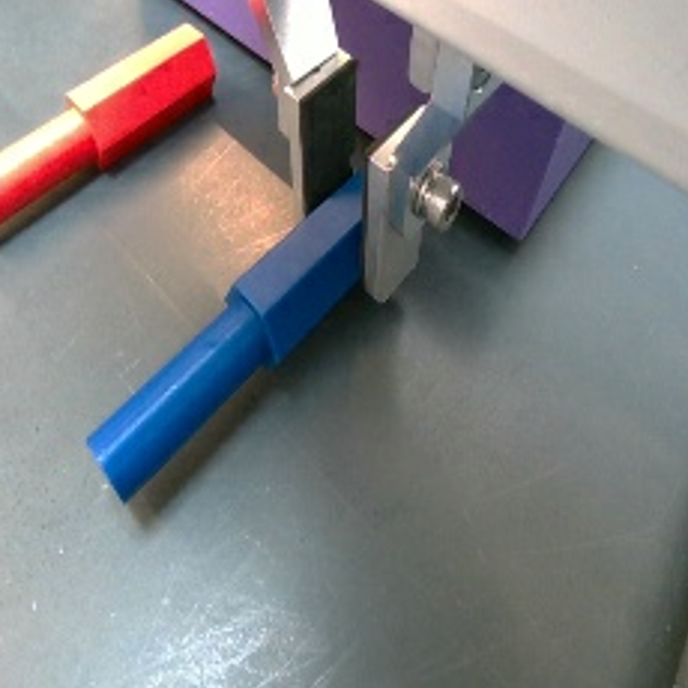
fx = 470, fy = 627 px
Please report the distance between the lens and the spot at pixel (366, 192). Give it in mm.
132
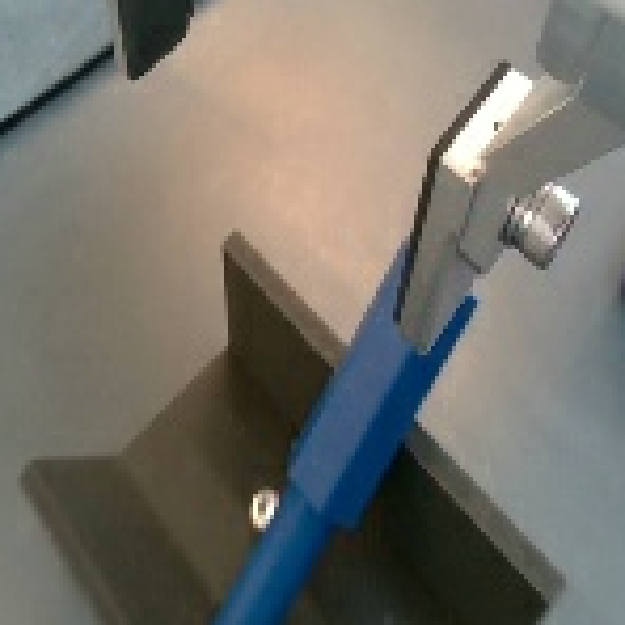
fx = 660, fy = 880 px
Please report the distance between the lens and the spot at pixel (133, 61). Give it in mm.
164
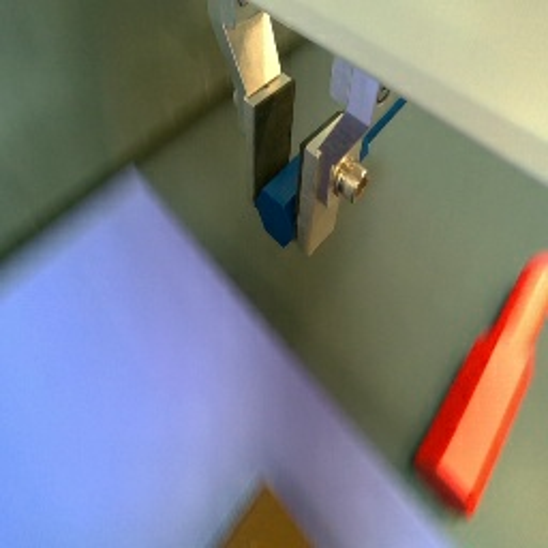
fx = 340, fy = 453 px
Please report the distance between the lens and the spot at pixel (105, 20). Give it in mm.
204
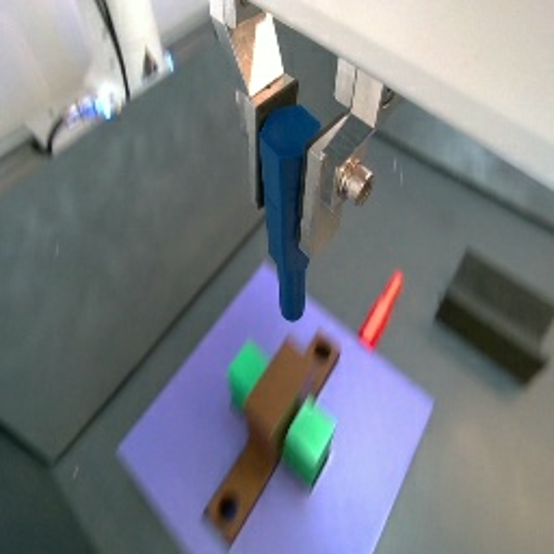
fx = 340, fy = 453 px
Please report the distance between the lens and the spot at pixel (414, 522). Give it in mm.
345
